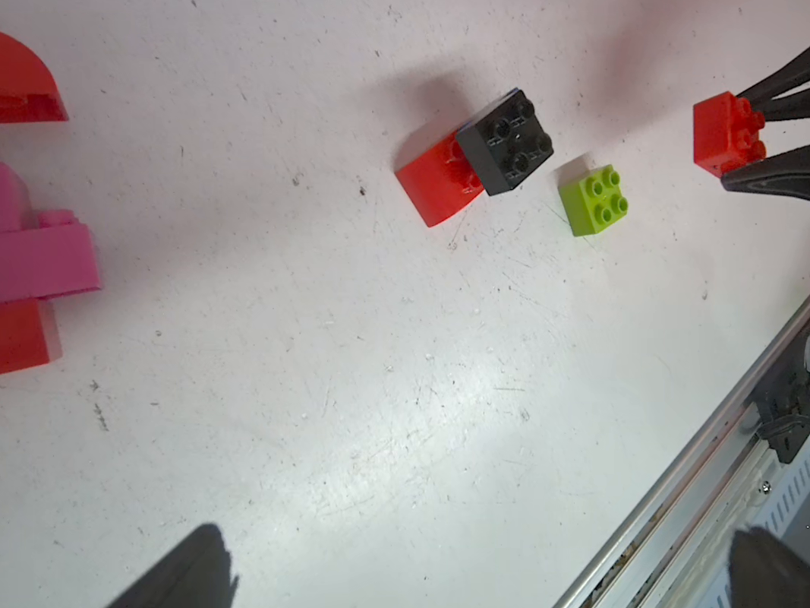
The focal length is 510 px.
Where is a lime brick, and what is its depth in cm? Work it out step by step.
Position in the image: (594, 203)
Endpoints: (566, 211), (621, 193)
Span in the image = √((621 − 566)² + (211 − 193)²) = 58 px
Real span ≈ 3.7 cm
Depth = focal length × real span / span in the image = 510 × 3.7 / 58 = 32.5 cm
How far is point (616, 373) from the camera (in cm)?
33.3
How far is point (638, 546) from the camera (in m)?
0.335
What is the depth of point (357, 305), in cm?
24.0
